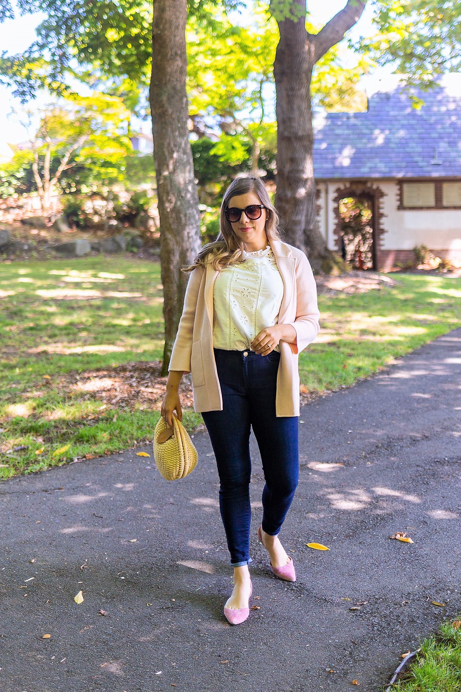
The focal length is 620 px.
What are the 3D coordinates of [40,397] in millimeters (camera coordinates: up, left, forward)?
(-561, 2078, 6809)

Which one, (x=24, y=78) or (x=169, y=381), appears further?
(x=24, y=78)

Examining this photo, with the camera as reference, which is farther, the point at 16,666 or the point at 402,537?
the point at 402,537

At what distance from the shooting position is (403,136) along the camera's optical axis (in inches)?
919

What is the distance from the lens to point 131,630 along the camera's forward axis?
2.95m

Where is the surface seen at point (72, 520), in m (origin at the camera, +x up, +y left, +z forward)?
(-1.16, 1.06, 4.15)

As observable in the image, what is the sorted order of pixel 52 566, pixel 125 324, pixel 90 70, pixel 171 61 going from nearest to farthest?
pixel 52 566
pixel 171 61
pixel 125 324
pixel 90 70

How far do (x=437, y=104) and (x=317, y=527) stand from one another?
24186 mm

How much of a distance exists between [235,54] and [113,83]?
406 centimetres

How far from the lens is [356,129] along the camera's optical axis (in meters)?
23.3

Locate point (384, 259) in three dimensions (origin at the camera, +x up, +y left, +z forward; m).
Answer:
(3.16, -5.63, 22.84)

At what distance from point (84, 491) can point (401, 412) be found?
3.48 metres

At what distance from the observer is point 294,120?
13.6m

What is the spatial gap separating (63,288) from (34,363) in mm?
6617

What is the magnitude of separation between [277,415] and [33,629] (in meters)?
1.54

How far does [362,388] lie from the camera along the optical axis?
7500 mm

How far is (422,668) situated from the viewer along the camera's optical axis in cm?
254

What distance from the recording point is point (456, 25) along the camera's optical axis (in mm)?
12945

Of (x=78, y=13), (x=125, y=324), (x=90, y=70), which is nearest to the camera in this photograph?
(x=78, y=13)

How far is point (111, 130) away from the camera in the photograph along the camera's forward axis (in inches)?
893

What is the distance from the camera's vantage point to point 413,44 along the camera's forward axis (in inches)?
558

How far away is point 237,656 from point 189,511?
1.56 metres

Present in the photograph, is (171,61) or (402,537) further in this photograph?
(171,61)
